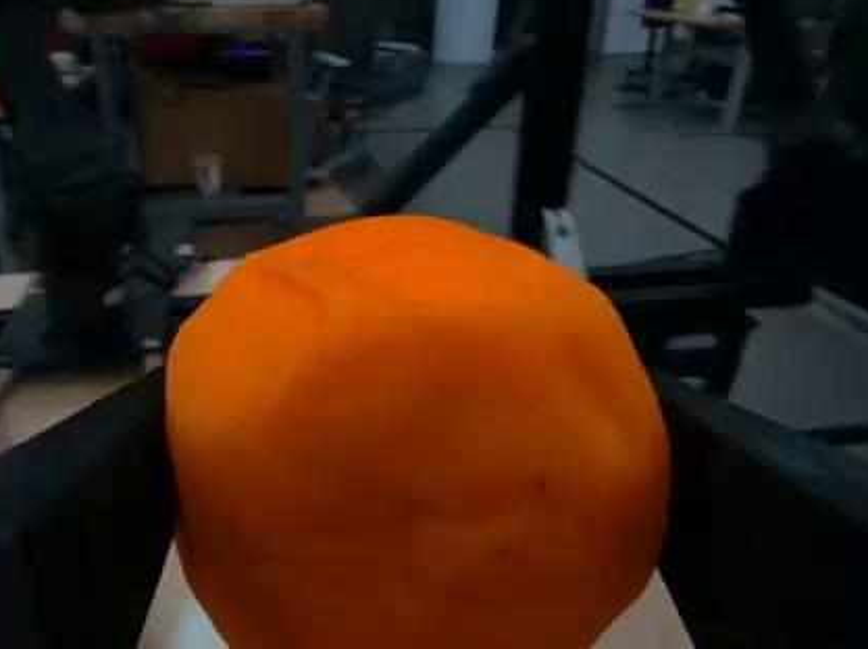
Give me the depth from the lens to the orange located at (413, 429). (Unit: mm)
~82 millimeters
